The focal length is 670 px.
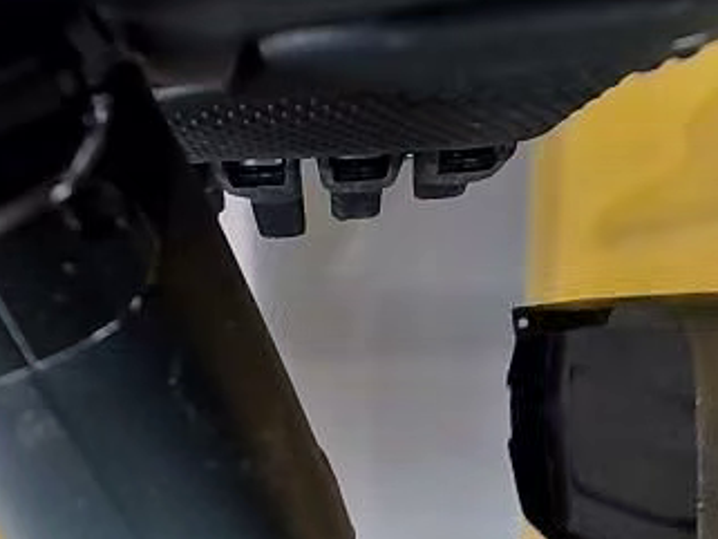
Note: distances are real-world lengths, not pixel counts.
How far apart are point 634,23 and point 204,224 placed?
42 mm

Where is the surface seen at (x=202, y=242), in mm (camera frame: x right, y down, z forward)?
(-15, -3, 64)

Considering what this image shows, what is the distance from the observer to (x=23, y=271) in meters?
0.05

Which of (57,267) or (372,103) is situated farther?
(372,103)

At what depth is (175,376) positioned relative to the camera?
2.34 inches

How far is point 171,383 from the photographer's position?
0.06 metres

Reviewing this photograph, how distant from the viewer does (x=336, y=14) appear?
62 mm

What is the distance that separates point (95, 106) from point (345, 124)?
0.110ft

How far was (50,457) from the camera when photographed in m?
0.06

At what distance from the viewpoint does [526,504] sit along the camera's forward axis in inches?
16.91

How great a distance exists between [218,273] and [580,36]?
3.9 cm

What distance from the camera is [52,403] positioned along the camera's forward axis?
5.5cm

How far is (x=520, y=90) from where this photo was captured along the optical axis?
77 millimetres

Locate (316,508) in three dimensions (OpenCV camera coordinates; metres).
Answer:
(-0.005, 0.027, 0.073)

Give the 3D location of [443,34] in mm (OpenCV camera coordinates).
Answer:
(7, -20, 65)

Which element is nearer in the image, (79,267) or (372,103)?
(79,267)

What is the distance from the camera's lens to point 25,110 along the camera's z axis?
5.6 centimetres

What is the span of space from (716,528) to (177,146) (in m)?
0.19

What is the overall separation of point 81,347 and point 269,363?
0.02 meters

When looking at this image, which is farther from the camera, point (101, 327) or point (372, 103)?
point (372, 103)
